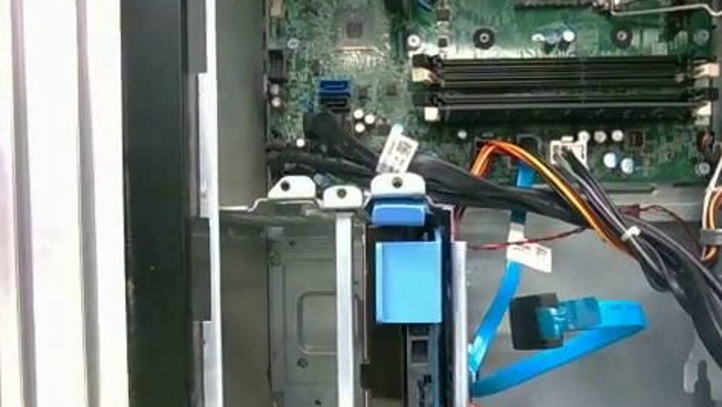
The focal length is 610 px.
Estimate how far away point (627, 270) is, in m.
0.35
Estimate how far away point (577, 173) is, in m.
0.29
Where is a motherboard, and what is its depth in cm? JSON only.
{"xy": [442, 13], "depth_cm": 32.8}
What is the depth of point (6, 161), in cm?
36.1
